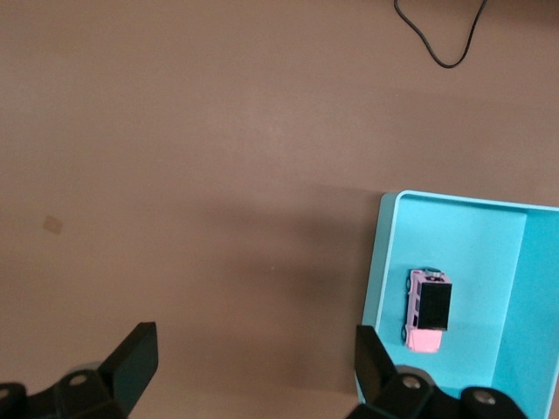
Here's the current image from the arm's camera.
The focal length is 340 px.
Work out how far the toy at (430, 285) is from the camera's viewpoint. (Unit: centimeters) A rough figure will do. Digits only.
47
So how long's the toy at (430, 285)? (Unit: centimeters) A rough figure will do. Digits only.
13
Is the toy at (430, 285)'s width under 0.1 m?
yes
